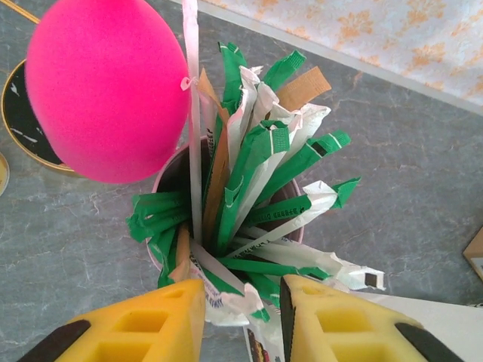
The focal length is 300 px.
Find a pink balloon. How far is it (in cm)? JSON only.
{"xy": [105, 82], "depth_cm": 11.5}
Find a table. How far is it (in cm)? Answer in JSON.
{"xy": [408, 166], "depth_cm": 45.8}
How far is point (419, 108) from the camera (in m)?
0.505
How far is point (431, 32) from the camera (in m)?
0.450
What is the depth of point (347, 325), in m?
0.070
